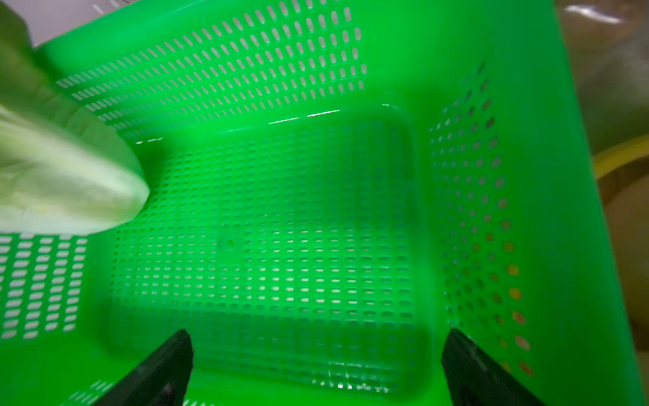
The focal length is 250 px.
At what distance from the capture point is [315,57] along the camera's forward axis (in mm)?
163

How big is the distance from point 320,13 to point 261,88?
0.220 feet

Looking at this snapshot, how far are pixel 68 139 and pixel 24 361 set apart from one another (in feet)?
0.542

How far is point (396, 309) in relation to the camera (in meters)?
0.170

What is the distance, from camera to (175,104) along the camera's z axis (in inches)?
7.80

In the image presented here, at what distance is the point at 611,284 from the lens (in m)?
0.073

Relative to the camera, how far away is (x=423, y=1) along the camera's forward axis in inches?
4.87

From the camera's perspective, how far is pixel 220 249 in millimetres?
207

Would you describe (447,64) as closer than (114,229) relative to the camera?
Yes

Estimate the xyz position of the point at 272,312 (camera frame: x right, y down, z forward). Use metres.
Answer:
(-0.038, 0.075, 0.186)

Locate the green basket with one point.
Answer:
[226, 71]

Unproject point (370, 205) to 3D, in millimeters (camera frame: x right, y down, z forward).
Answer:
(33, 2, 185)

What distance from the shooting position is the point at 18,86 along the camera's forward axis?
15.3cm

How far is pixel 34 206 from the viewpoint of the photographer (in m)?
0.168

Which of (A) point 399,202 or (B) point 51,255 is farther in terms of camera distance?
(B) point 51,255

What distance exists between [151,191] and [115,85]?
0.097 m

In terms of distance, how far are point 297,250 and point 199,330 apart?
101 millimetres

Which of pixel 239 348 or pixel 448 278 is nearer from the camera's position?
pixel 448 278
